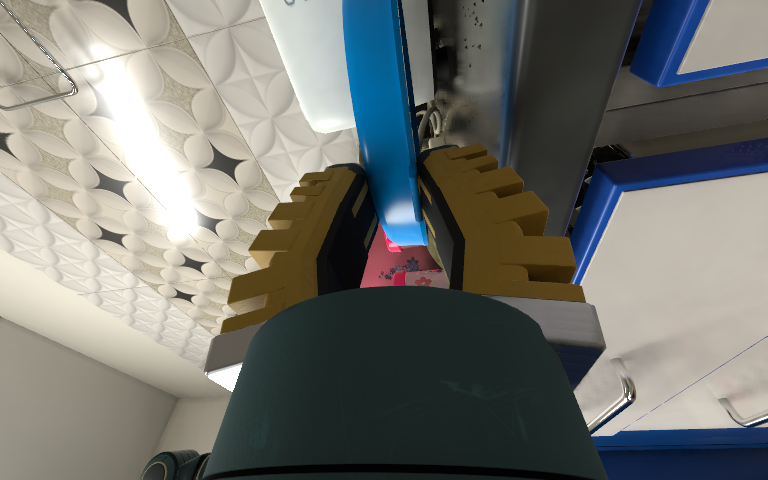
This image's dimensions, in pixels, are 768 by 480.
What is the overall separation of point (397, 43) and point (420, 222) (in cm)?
6.5

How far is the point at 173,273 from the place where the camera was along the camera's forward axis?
0.942m

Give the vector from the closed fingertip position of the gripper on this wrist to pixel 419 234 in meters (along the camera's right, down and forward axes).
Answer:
(0.012, 0.012, 0.019)

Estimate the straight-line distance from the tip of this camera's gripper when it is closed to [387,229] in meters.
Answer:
0.021

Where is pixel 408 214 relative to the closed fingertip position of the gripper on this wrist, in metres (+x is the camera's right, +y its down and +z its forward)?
(0.006, 0.004, 0.006)

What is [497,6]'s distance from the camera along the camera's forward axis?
0.105 m

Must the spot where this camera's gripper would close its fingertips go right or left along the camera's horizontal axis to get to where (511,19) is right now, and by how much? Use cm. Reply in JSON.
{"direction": "right", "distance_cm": 3.6}

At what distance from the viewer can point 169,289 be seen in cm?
100.7

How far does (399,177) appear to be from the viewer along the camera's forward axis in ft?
0.363

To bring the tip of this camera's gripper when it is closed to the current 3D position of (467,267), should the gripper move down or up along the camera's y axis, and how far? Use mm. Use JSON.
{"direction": "down", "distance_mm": 21}

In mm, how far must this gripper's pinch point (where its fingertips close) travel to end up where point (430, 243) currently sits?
236

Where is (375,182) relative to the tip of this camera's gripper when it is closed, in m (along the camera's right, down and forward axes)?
(-0.008, -0.008, -0.004)

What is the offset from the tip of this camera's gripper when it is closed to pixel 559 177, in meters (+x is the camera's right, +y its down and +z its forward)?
(0.070, -0.012, 0.008)

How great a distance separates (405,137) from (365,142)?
0.049 ft

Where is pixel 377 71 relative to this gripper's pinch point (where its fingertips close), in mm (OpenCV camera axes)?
(-7, -42, -20)

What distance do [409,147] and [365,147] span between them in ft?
0.054

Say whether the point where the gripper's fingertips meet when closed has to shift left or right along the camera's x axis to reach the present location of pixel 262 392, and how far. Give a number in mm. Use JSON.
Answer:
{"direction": "left", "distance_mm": 22}

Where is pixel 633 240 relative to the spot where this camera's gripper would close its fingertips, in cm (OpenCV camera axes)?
(11.9, 1.5, 2.7)

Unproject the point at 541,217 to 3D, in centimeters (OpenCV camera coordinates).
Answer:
(4.1, -0.6, 7.6)

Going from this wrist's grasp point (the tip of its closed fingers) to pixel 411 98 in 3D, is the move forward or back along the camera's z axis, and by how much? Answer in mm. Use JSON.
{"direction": "forward", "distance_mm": 99}
